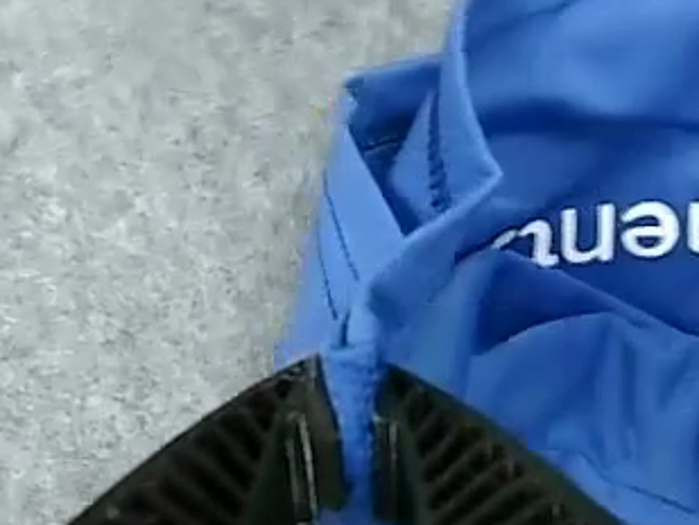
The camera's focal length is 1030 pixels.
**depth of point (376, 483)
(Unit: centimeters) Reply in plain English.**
13cm or so.

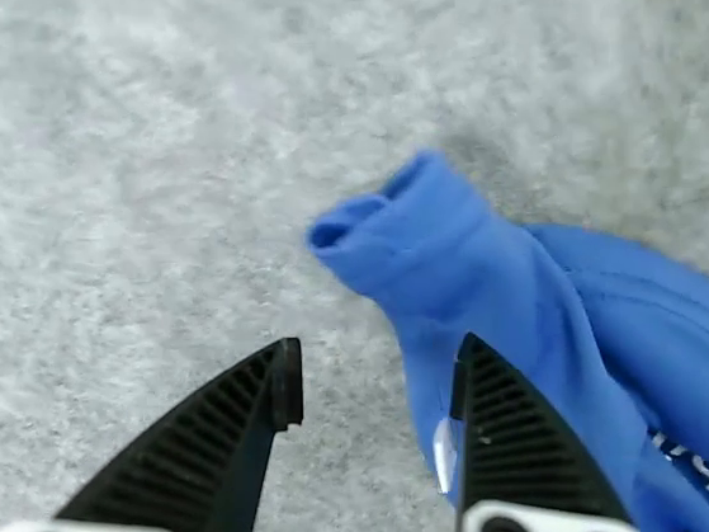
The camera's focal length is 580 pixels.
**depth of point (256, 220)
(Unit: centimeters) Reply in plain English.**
15cm or so.

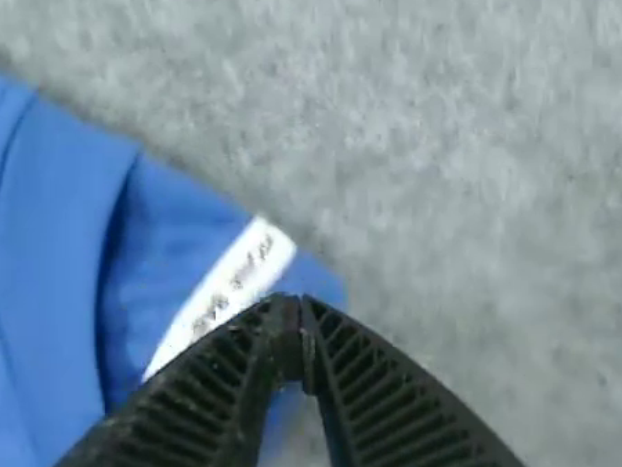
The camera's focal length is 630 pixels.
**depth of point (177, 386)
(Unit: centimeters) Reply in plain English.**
10cm or so.

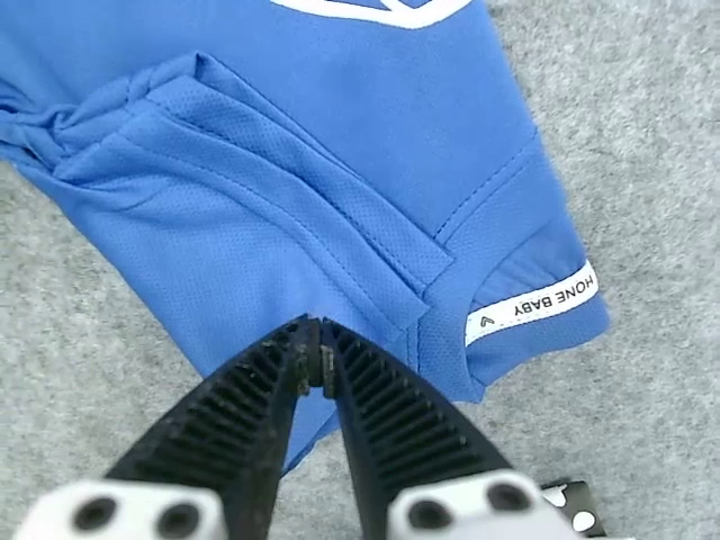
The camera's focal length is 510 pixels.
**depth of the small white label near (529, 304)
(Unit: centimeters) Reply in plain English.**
18cm or so.

